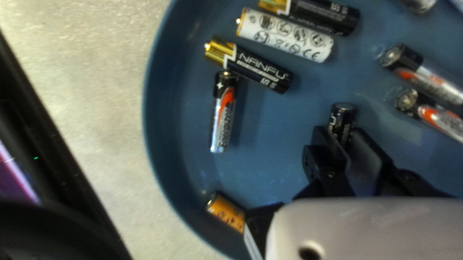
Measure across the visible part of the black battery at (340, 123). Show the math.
Actual span ≈ 1.3 cm
Edges: (329, 120), (351, 126)
Apparent span = sqrt((351 - 329)^2 + (126 - 120)^2) = 23 px
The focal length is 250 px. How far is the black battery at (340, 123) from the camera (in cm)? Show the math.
Distance = focal length * actual span / apparent span = 250 * 1.3 / 23 = 14.1 cm
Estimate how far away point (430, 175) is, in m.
0.177
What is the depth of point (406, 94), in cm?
14.7
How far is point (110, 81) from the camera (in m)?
0.157
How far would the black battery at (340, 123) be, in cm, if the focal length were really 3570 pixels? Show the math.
Distance = focal length * actual span / apparent span = 3570 * 1.3 / 23 = 201.8 cm
